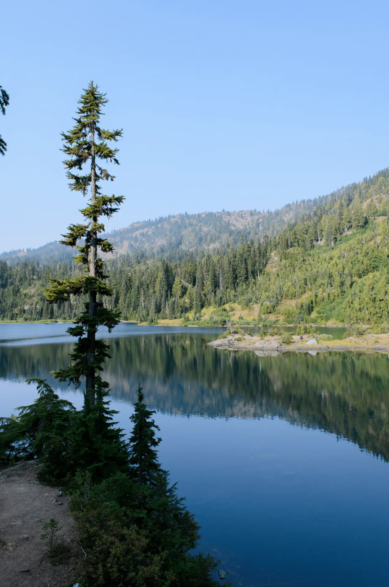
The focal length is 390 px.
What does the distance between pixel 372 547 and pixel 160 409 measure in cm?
2368

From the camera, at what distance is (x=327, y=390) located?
140 feet

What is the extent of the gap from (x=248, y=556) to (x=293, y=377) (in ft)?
118

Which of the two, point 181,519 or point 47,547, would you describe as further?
point 181,519

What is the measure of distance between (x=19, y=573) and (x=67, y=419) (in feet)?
28.3

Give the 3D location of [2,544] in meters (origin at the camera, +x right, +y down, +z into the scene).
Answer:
(-5.24, 6.85, 10.67)

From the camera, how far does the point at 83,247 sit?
66.7 feet

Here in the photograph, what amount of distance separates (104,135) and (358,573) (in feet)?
75.1

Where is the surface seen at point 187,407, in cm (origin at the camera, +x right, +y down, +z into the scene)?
(-71, 1117, 3847)

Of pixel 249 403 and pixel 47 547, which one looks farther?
pixel 249 403

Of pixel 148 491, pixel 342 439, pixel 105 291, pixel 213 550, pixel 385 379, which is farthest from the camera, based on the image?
pixel 385 379

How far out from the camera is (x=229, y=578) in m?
14.2

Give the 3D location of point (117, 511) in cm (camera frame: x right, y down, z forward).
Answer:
(-214, 608, 1093)

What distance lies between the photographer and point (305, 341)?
7962 centimetres

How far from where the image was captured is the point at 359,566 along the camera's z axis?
15.1 metres

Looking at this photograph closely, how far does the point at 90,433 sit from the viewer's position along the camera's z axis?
14.6 metres

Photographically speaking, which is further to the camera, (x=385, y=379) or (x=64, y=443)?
(x=385, y=379)

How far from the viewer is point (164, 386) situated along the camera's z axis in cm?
4666

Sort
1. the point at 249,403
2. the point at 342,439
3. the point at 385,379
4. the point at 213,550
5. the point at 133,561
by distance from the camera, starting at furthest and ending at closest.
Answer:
the point at 385,379 > the point at 249,403 > the point at 342,439 > the point at 213,550 > the point at 133,561

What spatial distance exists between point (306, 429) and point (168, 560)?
2263 centimetres

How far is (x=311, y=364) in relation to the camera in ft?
193

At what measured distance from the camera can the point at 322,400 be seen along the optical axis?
129ft

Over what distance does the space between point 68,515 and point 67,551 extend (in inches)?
83.1
